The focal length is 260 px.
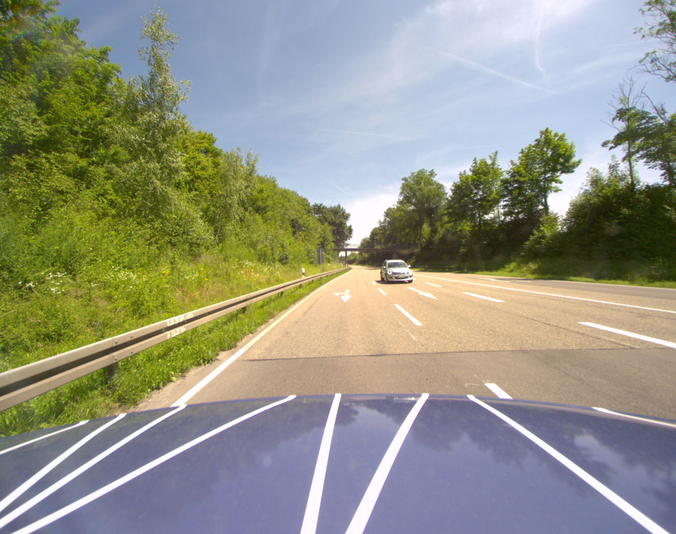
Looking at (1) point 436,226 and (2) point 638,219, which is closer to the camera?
(2) point 638,219

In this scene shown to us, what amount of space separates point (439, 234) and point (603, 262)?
100 feet

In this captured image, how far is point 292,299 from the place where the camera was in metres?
11.5

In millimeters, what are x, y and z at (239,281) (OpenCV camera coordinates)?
(-5135, 728, 13498)

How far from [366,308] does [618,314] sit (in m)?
7.04

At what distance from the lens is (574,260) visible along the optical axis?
21.8 meters

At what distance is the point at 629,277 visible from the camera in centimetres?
1591

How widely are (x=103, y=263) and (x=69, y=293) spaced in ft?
11.9

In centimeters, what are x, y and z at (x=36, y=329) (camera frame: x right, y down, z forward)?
(-565, 116, 485)

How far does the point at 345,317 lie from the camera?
7.90 m

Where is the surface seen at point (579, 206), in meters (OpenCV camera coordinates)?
(19.87, -4.98, 21.15)

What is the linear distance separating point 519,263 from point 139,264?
105 ft

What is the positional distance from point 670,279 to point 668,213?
4.45 metres

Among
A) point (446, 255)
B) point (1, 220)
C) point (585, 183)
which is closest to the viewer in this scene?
point (1, 220)

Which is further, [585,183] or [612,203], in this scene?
[585,183]

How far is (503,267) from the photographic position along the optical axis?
93.3 ft

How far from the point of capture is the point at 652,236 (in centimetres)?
1600

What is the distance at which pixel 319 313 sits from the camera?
345 inches

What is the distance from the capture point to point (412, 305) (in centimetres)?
948

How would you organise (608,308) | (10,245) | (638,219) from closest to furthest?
(10,245), (608,308), (638,219)

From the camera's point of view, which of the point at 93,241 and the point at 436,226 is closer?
the point at 93,241

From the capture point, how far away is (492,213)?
36.1 m

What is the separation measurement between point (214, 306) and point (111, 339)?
4.38 meters
